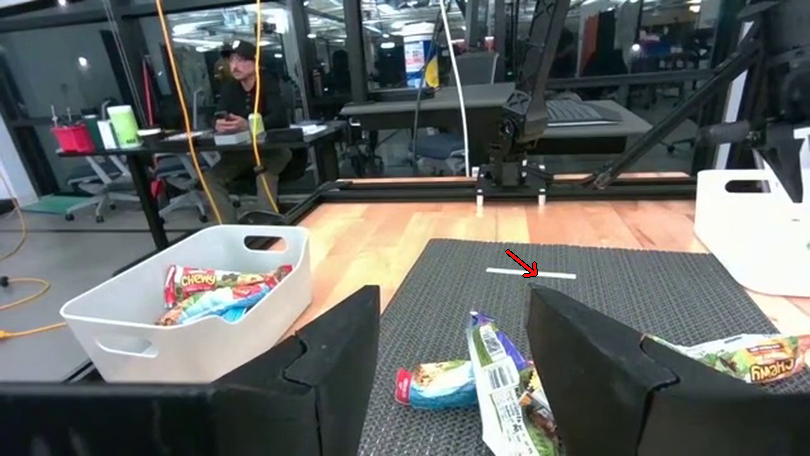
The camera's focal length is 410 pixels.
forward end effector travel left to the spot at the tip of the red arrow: 35 centimetres
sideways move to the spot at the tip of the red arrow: 14 centimetres to the right
